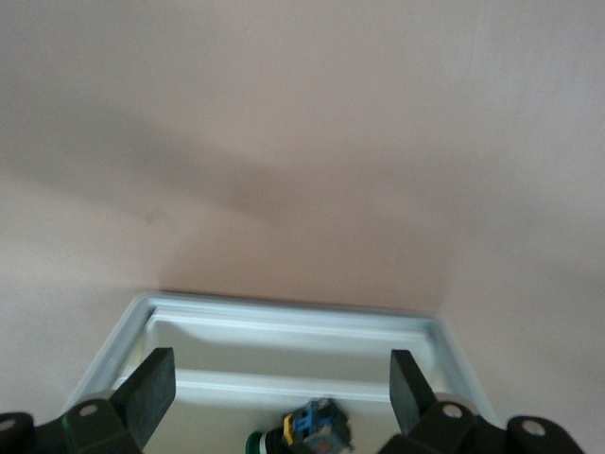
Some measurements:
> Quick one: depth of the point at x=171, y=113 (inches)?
10.5
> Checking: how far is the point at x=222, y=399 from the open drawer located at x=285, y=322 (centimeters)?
8.5
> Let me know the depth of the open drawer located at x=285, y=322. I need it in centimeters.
33.6
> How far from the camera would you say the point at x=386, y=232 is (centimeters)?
31.1
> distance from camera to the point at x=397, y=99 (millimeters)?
259
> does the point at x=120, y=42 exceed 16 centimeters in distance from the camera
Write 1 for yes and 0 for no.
1
